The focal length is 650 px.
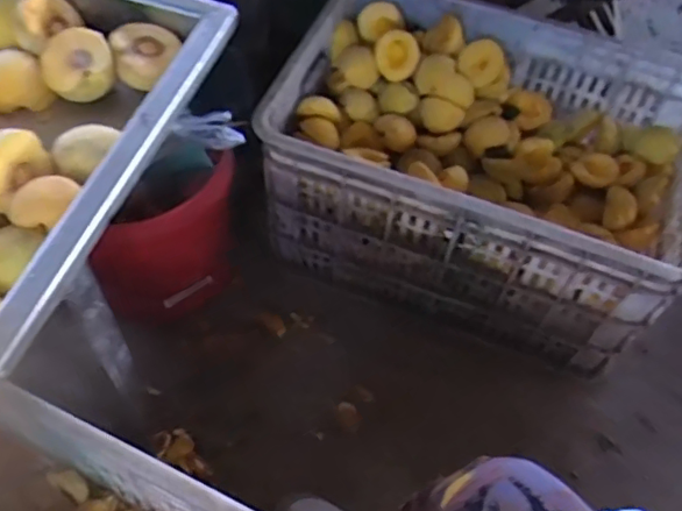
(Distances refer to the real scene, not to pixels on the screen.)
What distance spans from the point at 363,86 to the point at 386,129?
0.08m

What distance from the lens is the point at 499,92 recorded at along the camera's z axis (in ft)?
3.04

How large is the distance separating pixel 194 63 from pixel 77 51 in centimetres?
10.9

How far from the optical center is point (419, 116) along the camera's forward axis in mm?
888

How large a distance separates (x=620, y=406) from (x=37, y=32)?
86.0 centimetres

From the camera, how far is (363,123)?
87.6cm

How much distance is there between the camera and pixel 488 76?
89.5 centimetres

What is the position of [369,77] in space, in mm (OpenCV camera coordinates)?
(39, -242, 901)

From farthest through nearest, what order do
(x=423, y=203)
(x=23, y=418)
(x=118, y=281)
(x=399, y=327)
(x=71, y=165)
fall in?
(x=399, y=327)
(x=118, y=281)
(x=423, y=203)
(x=23, y=418)
(x=71, y=165)

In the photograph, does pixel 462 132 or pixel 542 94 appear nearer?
pixel 462 132

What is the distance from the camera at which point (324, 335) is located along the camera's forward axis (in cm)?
93.2

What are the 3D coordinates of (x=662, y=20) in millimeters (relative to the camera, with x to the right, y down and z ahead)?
(665, -484, 1367)

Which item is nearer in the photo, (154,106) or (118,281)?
(154,106)

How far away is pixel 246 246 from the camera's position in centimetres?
89.1

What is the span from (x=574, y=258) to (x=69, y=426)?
0.56 metres

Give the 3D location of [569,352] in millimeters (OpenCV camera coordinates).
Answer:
(320, 135, 897)

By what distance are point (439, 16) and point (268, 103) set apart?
304 millimetres

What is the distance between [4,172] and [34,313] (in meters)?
0.13

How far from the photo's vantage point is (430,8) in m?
0.92

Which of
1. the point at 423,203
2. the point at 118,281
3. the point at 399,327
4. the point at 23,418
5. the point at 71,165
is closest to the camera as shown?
the point at 71,165

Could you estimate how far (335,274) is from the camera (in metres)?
0.92

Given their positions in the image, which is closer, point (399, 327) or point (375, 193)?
point (375, 193)

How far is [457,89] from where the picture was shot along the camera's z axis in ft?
2.86
